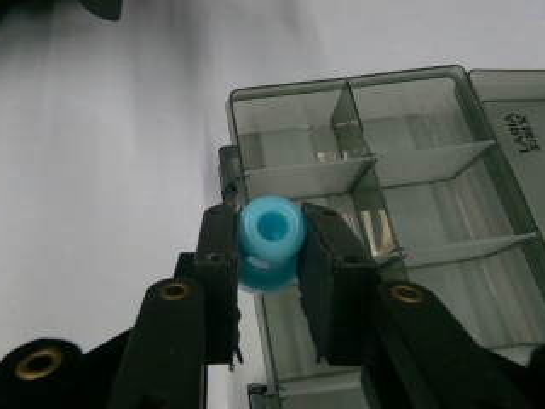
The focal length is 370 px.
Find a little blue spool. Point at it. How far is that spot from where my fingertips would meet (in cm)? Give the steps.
Where the fingertips would meet: at (260, 232), depth: about 11.2 cm
Little blue spool: at (268, 242), depth: about 8.2 cm
Forward = object depth - fingertip depth = 8.2 - 11.2 = -3.0 cm
Right of the fingertips: about -0.1 cm
Down from the fingertips: about 0.0 cm
Straight-line distance = sqrt(forward^2 + right^2 + down^2) = sqrt((-3.0)^2 + (-0.1)^2 + 0.0^2) = 3.0 cm
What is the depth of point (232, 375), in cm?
18.4
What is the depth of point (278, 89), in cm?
19.8
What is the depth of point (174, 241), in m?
0.210
